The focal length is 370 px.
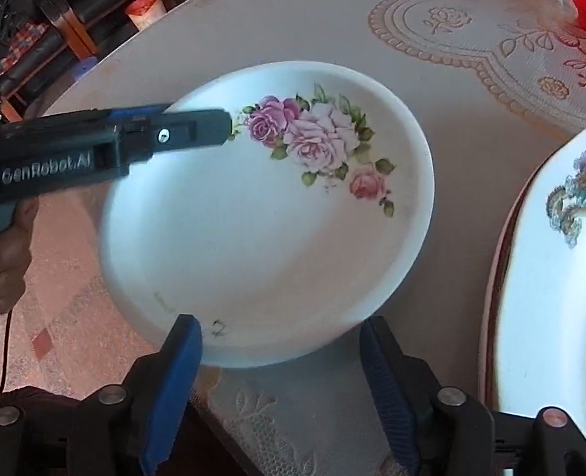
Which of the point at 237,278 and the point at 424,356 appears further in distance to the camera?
the point at 237,278

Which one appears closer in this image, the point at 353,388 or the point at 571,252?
the point at 571,252

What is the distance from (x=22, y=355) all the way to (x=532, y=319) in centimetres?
149.3

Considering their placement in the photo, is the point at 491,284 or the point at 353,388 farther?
the point at 353,388

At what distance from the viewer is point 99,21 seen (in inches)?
73.62

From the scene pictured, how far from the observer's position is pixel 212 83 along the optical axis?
184 millimetres

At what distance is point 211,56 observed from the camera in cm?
25.4

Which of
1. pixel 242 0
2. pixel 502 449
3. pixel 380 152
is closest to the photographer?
pixel 502 449

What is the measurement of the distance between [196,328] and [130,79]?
0.832 feet

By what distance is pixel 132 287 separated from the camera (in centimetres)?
15.0

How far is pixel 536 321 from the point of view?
90 mm

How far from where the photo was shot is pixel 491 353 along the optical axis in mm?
92

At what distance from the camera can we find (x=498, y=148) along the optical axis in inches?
6.38

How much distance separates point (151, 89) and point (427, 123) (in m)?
0.201

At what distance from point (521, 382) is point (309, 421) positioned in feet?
0.256

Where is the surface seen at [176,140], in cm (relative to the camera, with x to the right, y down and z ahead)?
(-5.2, -4.3, 15.8)

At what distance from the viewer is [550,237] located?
9.9cm

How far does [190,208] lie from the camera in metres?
0.178

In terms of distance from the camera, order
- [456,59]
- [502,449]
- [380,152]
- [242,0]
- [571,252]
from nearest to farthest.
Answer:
1. [502,449]
2. [571,252]
3. [380,152]
4. [456,59]
5. [242,0]

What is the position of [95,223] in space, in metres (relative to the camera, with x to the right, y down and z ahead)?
(-0.119, -0.008, 0.203)

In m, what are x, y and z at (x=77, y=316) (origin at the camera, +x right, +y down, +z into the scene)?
(-0.707, 0.266, 1.067)

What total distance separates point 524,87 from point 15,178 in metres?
0.252

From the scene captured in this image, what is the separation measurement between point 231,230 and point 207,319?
45mm
